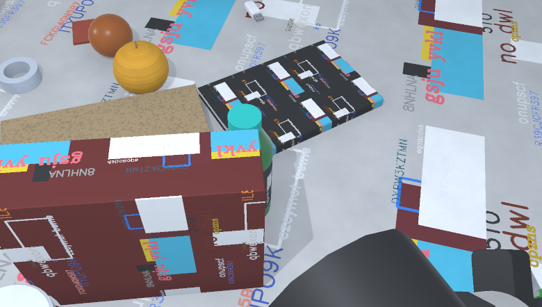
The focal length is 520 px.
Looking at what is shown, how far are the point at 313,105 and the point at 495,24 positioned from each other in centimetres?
34.0

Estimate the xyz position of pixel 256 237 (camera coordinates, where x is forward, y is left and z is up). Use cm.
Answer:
(42.2, 1.2, -6.8)

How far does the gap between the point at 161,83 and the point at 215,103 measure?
72 millimetres

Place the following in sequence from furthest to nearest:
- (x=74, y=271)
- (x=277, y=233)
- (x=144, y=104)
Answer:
(x=144, y=104) > (x=277, y=233) > (x=74, y=271)

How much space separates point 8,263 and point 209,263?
0.212 metres

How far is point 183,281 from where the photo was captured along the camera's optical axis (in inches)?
18.51

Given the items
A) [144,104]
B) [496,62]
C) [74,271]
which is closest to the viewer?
[74,271]

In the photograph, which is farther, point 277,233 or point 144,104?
point 144,104

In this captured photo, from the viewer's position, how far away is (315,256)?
0.520m

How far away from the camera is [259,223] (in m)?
0.407

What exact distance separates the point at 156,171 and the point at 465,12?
604 mm

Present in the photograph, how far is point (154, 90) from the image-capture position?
0.644 metres

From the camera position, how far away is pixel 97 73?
684 millimetres

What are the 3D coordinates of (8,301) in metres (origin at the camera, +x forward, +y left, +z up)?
(0.347, 0.176, -0.099)

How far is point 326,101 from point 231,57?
0.157 metres

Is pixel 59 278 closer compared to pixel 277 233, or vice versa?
pixel 59 278

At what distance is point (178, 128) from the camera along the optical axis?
59.2 cm

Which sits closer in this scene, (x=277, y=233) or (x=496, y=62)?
(x=277, y=233)

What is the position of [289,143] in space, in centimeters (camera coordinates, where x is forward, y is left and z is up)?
(60.3, -2.1, 1.2)

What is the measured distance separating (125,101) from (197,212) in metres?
0.282

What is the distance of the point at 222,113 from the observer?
2.052 ft

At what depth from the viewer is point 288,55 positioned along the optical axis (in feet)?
2.286

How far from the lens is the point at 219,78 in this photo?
684 millimetres
